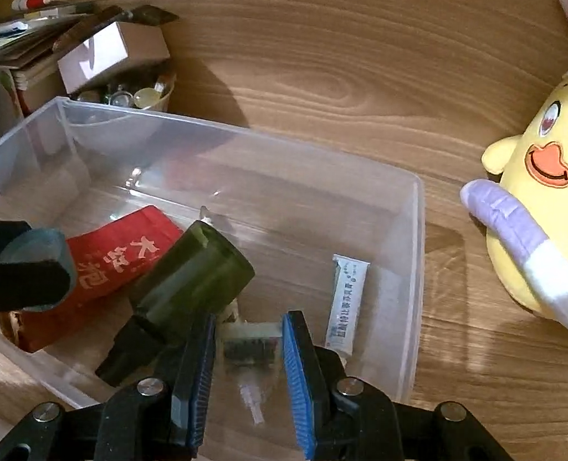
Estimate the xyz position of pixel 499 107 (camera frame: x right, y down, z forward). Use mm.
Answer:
(189, -105, 241)

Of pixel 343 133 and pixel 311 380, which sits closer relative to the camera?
pixel 311 380

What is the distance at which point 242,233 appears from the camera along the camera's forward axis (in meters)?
0.231

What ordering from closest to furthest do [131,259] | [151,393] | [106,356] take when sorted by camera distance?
[151,393] → [106,356] → [131,259]

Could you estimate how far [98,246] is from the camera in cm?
19.6

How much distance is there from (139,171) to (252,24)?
0.501ft

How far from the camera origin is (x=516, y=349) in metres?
0.189

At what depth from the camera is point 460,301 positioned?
0.214 metres

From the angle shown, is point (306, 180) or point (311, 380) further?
point (306, 180)

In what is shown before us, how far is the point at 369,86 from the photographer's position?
26.5cm

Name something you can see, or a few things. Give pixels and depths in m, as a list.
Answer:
- white tube (346, 297): 0.191 m
- mahjong tile (252, 342): 0.124 m
- dark green bottle (191, 281): 0.148 m

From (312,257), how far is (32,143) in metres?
0.214

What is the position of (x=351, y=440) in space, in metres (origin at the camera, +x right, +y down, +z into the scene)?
(0.016, 0.045, 0.063)

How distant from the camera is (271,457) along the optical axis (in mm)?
137

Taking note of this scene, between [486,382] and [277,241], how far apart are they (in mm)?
169

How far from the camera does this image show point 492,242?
0.205 m

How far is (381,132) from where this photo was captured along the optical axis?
0.292 metres

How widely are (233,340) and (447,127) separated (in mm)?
258
